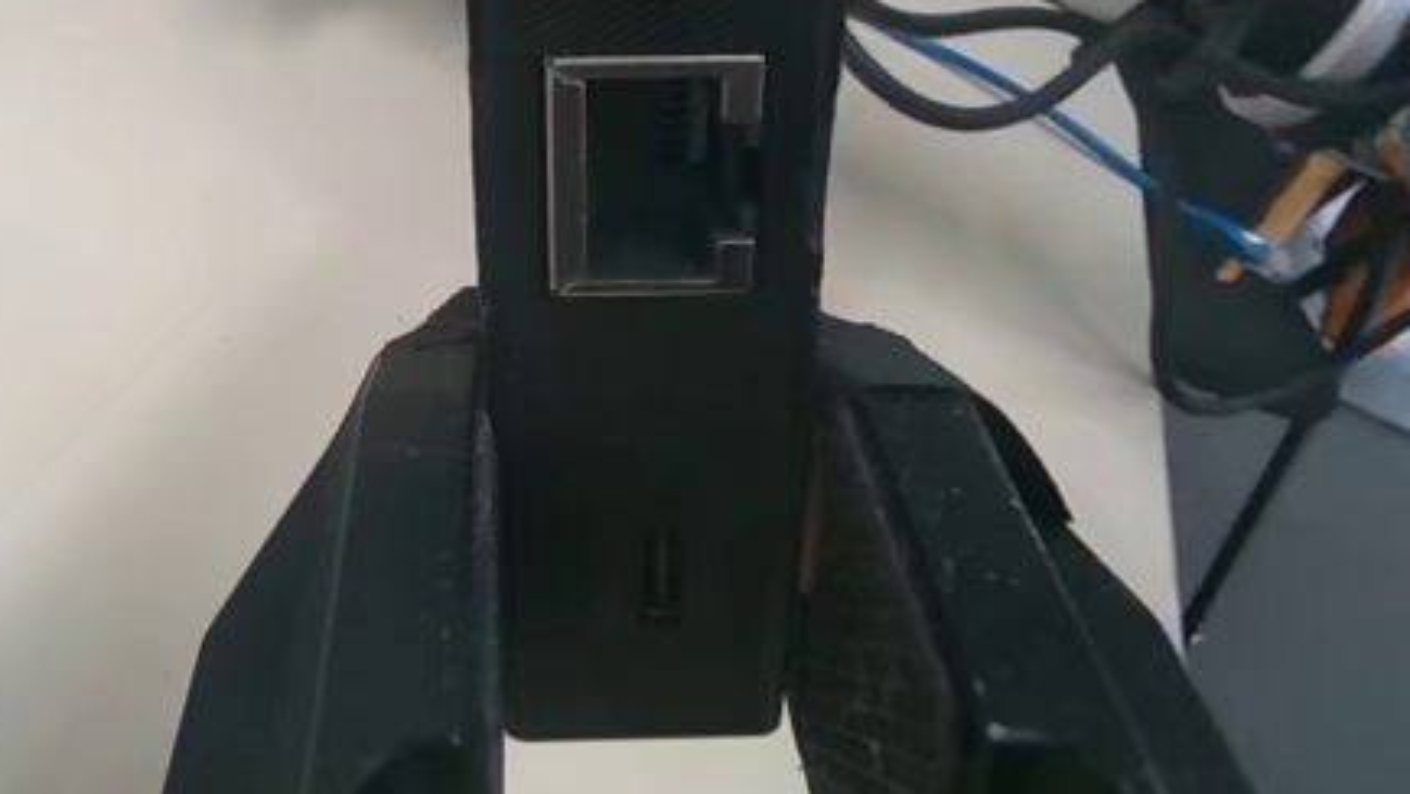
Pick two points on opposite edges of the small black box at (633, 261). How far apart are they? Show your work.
True span ≈ 2.1 cm
Edges: (480, 261), (818, 261)
Span in pixels = 818 - 480 = 338 px
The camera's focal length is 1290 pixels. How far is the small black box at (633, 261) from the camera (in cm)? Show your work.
Depth = focal length * true span / span in pixels = 1290 * 2.1 / 338 = 8.0 cm
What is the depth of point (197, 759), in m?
0.06
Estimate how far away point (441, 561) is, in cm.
6.5
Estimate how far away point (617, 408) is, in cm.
8.0
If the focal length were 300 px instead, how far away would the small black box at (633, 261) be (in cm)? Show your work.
Depth = focal length * true span / span in pixels = 300 * 2.1 / 338 = 1.9 cm
